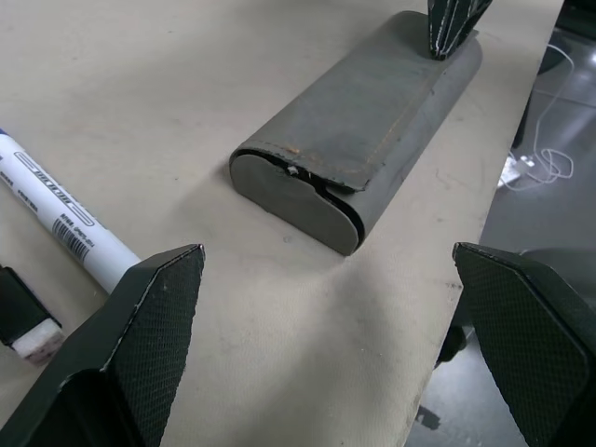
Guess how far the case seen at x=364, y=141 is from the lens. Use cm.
Around 13 cm.
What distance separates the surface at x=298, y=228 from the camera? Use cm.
Around 13 cm.
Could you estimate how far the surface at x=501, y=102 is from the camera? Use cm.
Around 20 cm.
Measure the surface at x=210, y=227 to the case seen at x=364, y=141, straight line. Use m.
Around 0.06 m.
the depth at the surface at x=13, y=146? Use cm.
Around 12 cm.
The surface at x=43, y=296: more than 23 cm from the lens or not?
No.
